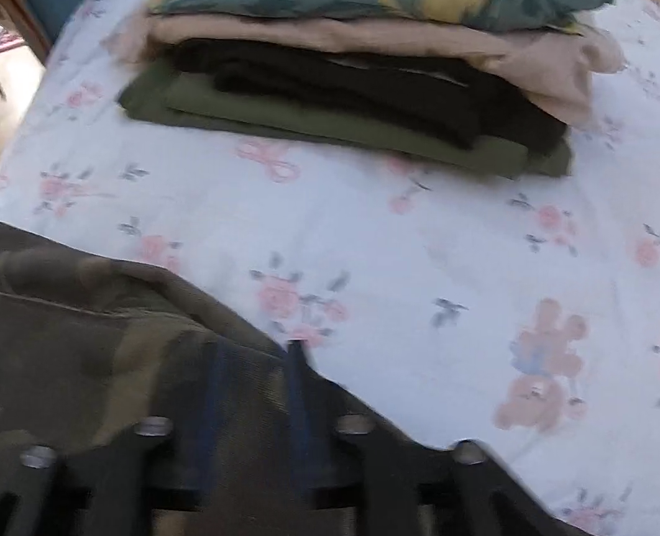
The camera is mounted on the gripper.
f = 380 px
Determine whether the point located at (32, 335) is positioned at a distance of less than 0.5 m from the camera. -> Yep
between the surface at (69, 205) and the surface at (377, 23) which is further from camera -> The surface at (69, 205)
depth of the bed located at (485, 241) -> Roughly 0.234 m
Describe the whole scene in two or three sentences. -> A white sheet printed with pink flowers and teddy bears is spread across a surface. A neat stack of folded cloth items in green, black, beige and a teal pattern sits at the top, while a dark camouflage-patterned fabric lies at the lower left. The dark fingers of a gripper reach in from the bottom edge over the camouflage fabric.
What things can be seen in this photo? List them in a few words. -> Folded fabric stack, camouflage fabric, patterned sheet, gripper fingers
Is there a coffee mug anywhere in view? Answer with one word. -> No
